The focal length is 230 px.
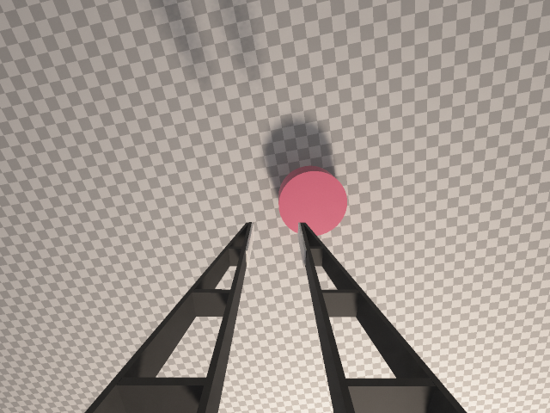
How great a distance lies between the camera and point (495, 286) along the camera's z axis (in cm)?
20.6

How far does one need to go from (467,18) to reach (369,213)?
0.445 feet

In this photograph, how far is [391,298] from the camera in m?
0.21

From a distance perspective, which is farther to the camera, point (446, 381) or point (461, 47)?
point (446, 381)

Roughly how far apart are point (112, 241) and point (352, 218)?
20.2 centimetres

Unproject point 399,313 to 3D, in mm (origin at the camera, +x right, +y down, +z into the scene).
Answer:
(116, 100, 217)

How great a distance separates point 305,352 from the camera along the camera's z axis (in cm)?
23.5

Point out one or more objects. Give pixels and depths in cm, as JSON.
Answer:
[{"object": "cylinder", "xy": [312, 200], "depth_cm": 15.9}]

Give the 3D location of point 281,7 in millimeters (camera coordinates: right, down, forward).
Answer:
(4, -122, 143)

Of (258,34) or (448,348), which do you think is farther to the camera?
(448,348)

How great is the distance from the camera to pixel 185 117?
6.46 inches

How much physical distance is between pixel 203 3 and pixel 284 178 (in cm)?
12.0

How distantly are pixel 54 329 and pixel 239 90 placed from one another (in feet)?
0.94

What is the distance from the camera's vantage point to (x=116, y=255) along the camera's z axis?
0.661 ft

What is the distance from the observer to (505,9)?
5.56 inches

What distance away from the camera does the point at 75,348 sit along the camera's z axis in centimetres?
23.7

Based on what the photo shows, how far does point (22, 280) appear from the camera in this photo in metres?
0.21

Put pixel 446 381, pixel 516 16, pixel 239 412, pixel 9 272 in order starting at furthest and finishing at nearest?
pixel 239 412 > pixel 446 381 > pixel 9 272 > pixel 516 16
